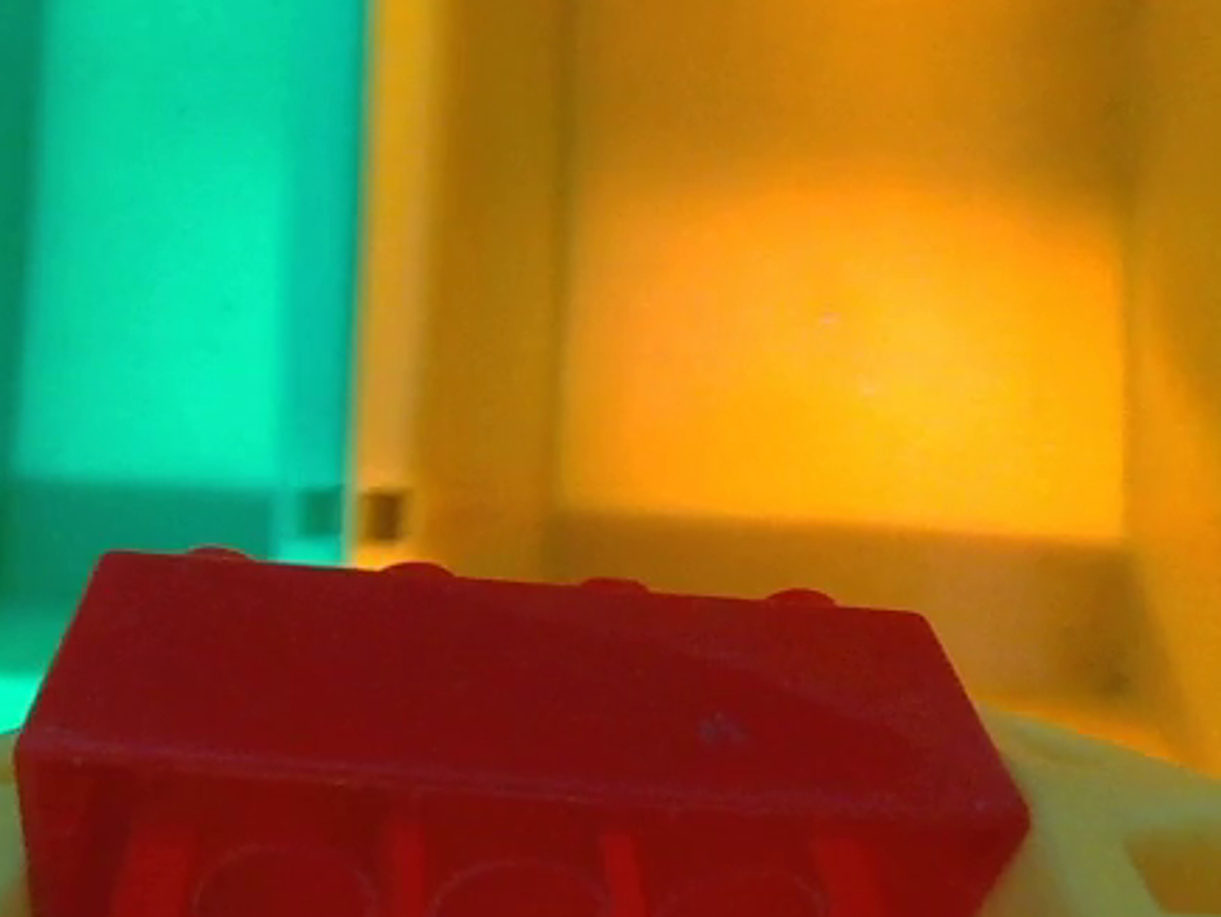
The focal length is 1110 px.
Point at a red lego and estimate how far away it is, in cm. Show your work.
Pixel: (409, 794)
Edge pixels: (21, 789), (1017, 789)
Span in pixels = 1017 − 21 = 996 px
Real span ≈ 5.9 cm
Distance from the camera = focal length × real span ÷ span in pixels = 1110 × 5.9 ÷ 996 = 6.6 cm
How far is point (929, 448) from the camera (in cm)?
19.3
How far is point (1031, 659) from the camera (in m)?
0.187
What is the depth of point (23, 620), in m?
0.224
